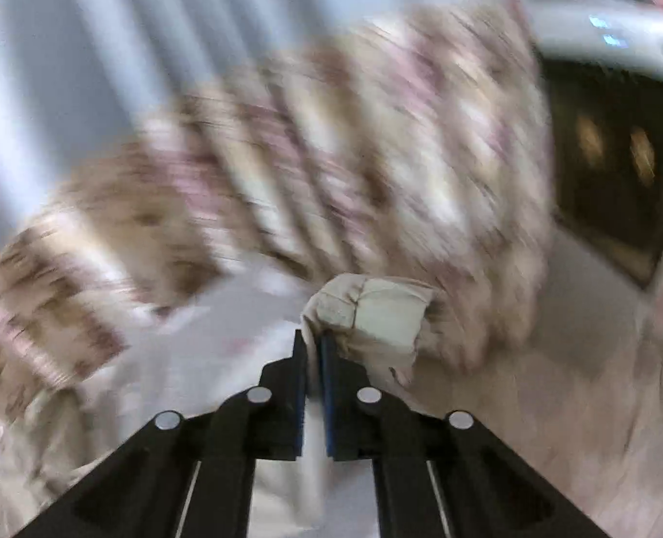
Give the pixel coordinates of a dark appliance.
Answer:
(616,169)

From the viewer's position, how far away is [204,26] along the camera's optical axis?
258mm

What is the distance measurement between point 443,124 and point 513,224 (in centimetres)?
29.3

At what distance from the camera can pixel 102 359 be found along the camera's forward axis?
421 mm

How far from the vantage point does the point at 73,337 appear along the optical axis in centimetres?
37.1

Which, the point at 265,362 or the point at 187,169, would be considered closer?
the point at 265,362

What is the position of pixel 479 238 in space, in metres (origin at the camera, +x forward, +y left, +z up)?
(0.551, -0.302, 0.060)

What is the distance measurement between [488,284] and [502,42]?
525 millimetres

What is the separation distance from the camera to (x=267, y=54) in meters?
0.33

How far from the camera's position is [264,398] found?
76 millimetres

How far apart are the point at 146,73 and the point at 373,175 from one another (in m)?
0.42

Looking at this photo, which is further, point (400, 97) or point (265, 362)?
point (400, 97)

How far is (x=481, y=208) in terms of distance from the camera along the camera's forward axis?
1.696ft

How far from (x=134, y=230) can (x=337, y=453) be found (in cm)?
41.9

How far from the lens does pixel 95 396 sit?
301mm

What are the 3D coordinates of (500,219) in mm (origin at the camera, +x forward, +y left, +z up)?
(540, -350, 98)

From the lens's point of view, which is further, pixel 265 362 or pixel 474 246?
pixel 474 246

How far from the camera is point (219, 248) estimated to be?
0.41 m
